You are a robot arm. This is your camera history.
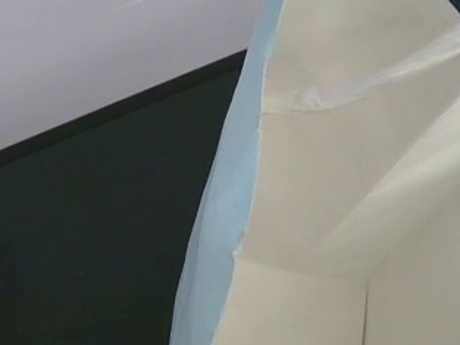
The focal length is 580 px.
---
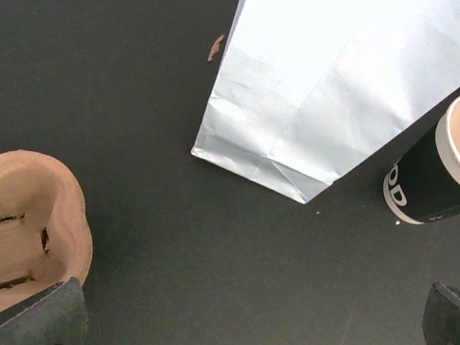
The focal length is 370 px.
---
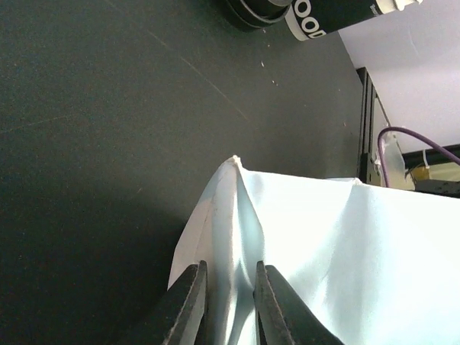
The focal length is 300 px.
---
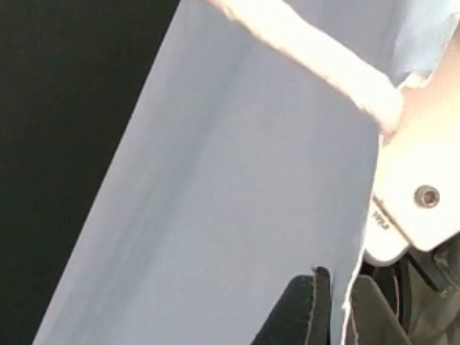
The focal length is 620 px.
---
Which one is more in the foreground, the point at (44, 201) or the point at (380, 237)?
Checking the point at (44, 201) against the point at (380, 237), the one with less depth is the point at (380, 237).
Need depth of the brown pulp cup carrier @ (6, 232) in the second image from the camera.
The range from the camera to the brown pulp cup carrier @ (6, 232) in the second image is 26.2 cm.
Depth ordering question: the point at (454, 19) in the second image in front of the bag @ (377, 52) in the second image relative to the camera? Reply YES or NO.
YES
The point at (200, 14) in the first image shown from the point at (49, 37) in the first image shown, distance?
Between the point at (200, 14) in the first image shown and the point at (49, 37) in the first image shown, the distance is 14.2 cm.
